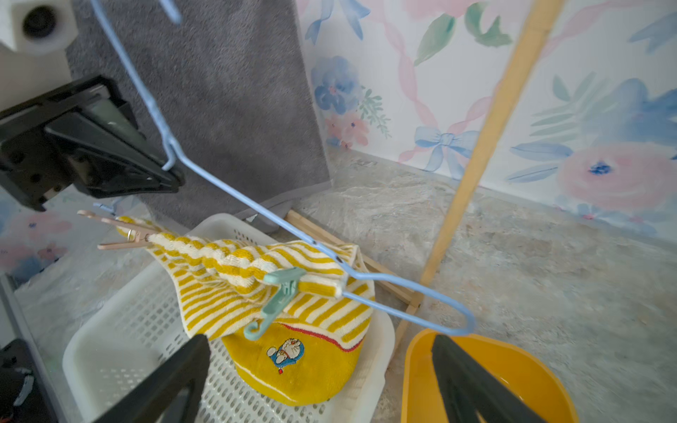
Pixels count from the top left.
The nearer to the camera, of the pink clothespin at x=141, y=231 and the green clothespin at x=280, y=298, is the green clothespin.
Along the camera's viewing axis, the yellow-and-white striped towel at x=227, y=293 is 22.4cm out.
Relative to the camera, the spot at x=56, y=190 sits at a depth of 18.9cm.
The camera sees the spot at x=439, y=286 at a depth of 40.9cm.
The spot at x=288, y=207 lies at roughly 49.2cm from the camera.
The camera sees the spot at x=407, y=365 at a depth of 27.9cm.
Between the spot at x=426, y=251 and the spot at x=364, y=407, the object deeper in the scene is the spot at x=426, y=251.
